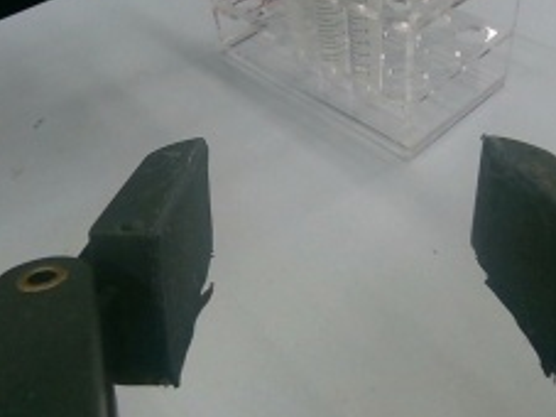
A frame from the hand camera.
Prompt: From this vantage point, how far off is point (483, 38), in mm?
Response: 254 mm.

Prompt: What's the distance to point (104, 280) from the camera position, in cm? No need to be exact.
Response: 8 cm.

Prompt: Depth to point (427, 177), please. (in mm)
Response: 242 mm.

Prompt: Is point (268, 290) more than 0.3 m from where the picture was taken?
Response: No.

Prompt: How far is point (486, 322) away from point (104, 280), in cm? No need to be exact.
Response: 16 cm.

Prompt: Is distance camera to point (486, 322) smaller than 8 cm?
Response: No.

